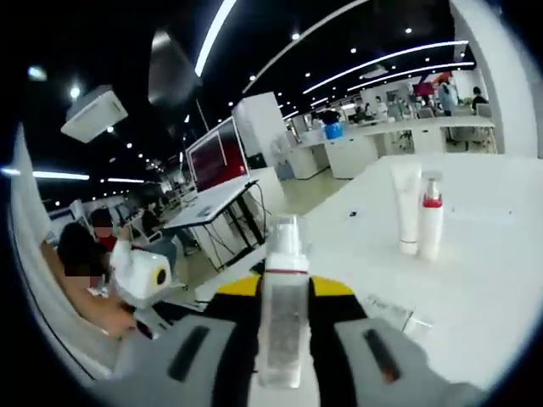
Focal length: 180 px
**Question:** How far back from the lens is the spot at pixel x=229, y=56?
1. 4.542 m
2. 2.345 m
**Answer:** 2. 2.345 m

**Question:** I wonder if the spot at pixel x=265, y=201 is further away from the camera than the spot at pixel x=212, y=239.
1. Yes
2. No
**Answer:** 1. Yes

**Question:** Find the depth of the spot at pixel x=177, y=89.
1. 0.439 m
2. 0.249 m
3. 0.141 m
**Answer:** 1. 0.439 m

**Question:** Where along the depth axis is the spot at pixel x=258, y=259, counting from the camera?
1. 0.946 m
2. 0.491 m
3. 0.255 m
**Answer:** 2. 0.491 m

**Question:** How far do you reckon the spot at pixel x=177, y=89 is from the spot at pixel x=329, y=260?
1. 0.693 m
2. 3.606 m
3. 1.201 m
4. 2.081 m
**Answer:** 1. 0.693 m

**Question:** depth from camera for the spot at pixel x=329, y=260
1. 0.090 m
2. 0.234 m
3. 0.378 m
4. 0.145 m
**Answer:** 3. 0.378 m

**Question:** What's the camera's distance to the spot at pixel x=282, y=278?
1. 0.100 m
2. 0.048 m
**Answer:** 1. 0.100 m

